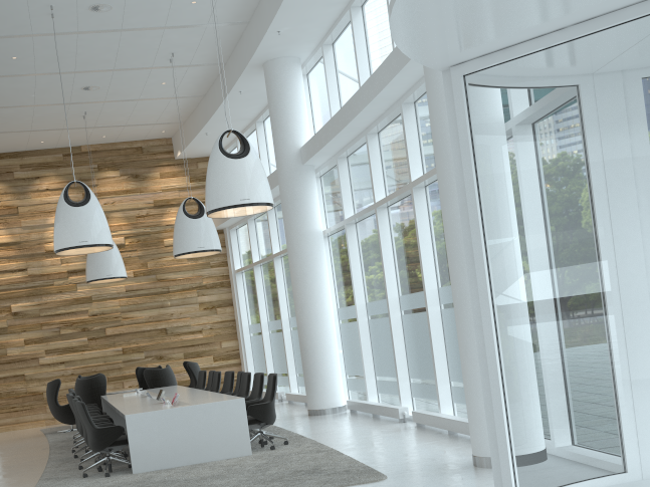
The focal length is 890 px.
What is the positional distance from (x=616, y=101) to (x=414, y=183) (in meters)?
6.03

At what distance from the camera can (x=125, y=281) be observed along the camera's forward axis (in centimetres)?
2180

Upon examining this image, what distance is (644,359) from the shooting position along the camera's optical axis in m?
5.55

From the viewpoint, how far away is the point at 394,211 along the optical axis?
13.1 m

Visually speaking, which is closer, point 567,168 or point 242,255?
point 567,168

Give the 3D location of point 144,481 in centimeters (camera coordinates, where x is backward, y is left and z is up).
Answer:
(-974, 204, -268)

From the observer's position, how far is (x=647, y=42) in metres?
5.59

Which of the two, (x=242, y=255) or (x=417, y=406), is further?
(x=242, y=255)

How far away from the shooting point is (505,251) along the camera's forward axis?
611 cm

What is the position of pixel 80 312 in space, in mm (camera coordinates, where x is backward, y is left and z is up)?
(-21433, 5973, -1672)

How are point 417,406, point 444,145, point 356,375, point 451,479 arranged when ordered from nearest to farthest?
point 451,479 → point 444,145 → point 417,406 → point 356,375

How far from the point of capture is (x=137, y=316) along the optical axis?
2177 cm

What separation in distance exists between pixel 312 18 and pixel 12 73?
18.8 ft

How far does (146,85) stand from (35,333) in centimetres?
704

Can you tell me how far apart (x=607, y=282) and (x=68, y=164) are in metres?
18.2

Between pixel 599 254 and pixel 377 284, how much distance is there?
8.44 m

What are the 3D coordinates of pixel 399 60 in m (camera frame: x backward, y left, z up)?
(-10.64, -0.84, 2.07)

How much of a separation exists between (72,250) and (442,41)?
28.0ft

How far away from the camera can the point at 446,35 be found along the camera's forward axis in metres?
5.63

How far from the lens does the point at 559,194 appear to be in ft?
19.3

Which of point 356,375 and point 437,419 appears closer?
point 437,419

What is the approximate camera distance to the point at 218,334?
2222 cm

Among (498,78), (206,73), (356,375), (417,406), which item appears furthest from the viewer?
(206,73)
